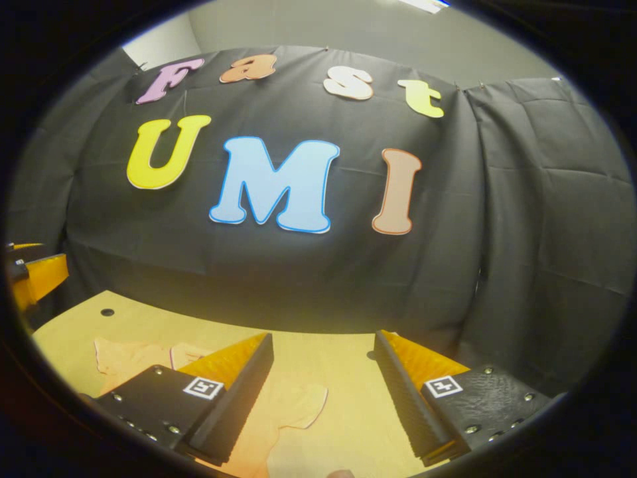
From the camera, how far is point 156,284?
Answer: ~527 millimeters
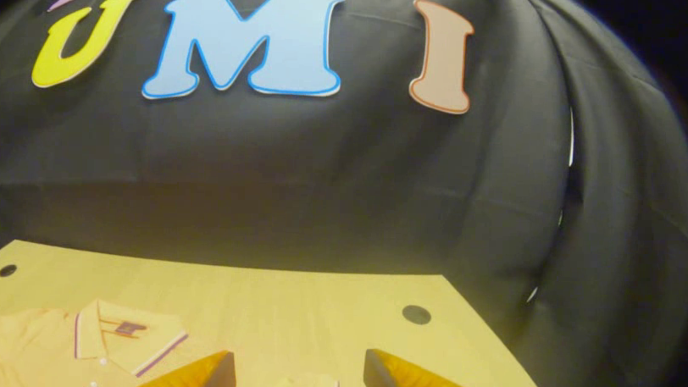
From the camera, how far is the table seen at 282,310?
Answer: ~361 millimeters
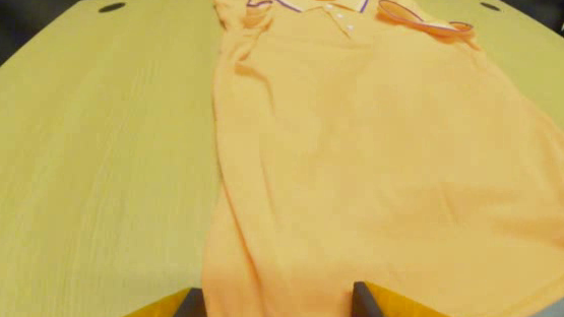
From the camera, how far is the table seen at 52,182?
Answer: ~214 millimeters
